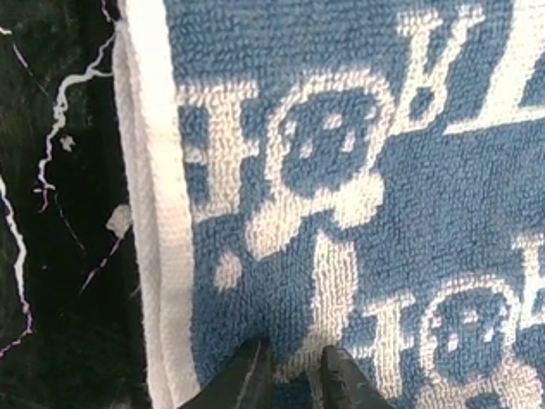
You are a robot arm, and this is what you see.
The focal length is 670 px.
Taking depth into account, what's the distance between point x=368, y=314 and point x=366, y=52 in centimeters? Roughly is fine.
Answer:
approximately 5 cm
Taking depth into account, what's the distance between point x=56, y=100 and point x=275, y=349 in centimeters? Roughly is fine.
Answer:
approximately 6 cm
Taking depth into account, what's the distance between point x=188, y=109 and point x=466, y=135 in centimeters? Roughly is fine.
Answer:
approximately 6 cm
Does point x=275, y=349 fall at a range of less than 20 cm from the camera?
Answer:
yes
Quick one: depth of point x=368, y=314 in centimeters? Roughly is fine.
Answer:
approximately 14 cm
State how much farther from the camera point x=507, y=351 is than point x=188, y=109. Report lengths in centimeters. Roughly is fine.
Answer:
approximately 4 cm
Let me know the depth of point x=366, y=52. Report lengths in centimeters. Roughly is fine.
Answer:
approximately 12 cm
